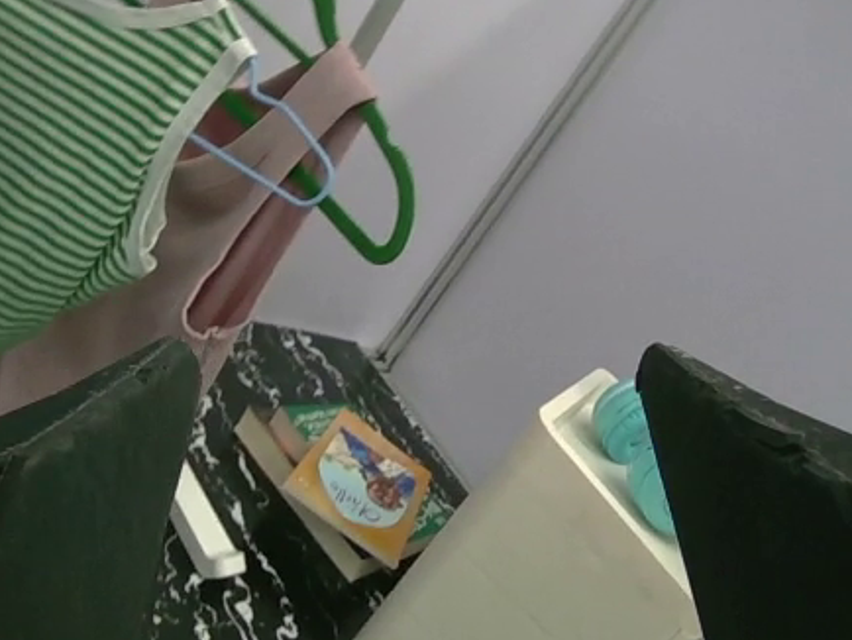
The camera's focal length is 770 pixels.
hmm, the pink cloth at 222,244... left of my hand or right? left
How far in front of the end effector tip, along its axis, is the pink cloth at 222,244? 10.3 inches
